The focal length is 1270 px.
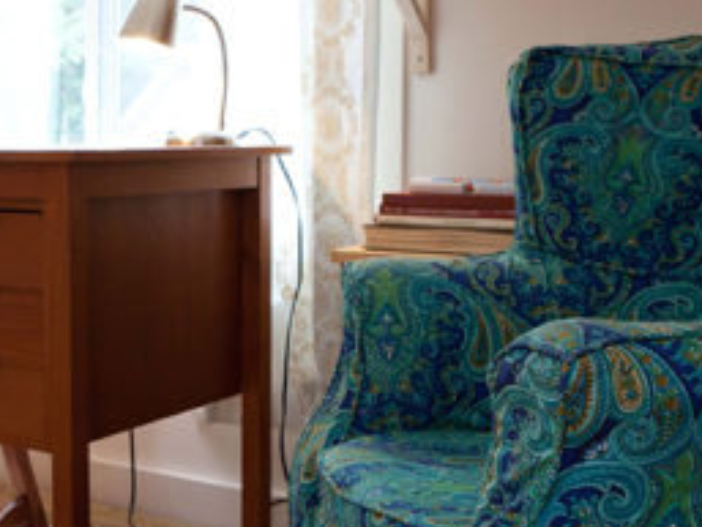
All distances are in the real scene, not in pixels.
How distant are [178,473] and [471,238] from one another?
996 millimetres

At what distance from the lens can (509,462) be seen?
1170 millimetres

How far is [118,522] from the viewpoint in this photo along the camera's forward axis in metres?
2.69

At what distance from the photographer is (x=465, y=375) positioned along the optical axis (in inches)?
67.5

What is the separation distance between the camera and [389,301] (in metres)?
1.69

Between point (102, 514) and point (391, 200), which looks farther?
point (102, 514)

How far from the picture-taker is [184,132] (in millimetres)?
2637

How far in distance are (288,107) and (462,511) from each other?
1.32 metres

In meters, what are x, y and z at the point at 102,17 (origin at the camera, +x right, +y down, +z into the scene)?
(-0.57, -0.57, 2.85)

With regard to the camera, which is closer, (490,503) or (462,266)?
(490,503)

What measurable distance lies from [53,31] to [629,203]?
5.61 feet

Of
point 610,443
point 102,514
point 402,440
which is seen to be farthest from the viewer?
point 102,514

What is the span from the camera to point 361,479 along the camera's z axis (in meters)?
1.46

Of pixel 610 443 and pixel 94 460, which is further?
pixel 94 460

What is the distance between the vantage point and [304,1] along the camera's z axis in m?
2.42

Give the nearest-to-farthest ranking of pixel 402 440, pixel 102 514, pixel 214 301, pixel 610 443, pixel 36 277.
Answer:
pixel 610 443
pixel 402 440
pixel 36 277
pixel 214 301
pixel 102 514

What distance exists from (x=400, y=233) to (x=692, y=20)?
61cm

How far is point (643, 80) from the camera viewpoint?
5.53ft

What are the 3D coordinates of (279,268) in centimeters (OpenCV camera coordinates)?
(-14, 1, 253)

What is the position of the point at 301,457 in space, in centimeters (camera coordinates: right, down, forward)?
(-6, 24, 165)

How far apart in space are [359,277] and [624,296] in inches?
13.4

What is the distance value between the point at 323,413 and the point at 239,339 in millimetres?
744

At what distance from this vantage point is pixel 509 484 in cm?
116
